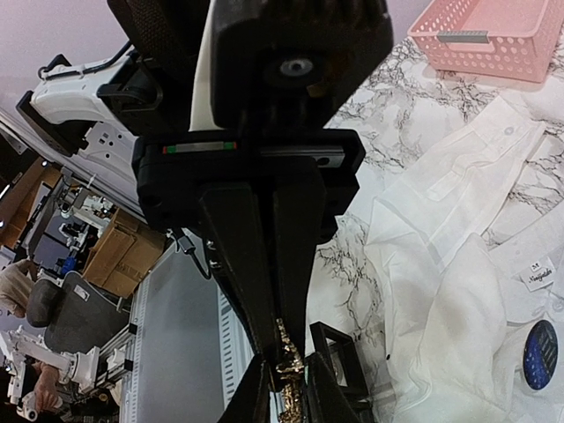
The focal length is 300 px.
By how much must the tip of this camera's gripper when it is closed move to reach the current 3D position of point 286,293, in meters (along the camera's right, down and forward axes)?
(0.000, -0.025, 0.007)

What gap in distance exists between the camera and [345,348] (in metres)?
0.286

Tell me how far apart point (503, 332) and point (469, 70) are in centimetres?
37.8

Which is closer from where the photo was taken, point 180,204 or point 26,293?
point 180,204

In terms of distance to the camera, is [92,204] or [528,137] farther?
[92,204]

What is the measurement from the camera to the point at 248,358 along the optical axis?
15.98 inches

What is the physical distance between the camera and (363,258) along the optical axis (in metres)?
0.348

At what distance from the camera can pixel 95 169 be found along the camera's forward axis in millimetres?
639

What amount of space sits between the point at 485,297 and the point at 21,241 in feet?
13.949

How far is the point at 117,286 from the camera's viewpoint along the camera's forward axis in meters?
0.855

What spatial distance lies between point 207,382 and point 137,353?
341 millimetres

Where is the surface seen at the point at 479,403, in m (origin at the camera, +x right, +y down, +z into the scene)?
(0.112, 0.110, 0.121)

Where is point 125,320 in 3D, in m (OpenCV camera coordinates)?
(-0.796, 0.555, 1.306)

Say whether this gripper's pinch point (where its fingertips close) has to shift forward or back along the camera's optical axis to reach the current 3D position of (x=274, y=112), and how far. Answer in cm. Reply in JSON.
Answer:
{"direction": "back", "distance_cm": 1.8}

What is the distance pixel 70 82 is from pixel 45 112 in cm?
7.9

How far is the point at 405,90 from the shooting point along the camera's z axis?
44.6 centimetres

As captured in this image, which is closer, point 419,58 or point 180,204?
point 180,204

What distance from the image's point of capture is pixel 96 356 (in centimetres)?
78.8

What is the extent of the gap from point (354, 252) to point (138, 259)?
2.313ft

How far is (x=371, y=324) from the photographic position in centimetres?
29.4

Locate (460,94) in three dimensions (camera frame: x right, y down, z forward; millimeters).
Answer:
(253, -165, 357)

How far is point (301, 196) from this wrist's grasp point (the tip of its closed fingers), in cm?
6.1

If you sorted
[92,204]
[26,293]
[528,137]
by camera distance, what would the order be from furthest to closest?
[26,293] → [92,204] → [528,137]

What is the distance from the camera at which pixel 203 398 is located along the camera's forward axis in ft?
1.378

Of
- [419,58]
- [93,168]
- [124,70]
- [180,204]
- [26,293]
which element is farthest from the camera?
[26,293]

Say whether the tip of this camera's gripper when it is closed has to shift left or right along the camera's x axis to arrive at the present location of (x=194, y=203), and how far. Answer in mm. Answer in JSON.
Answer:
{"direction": "left", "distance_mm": 37}

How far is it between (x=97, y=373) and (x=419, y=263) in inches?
39.45
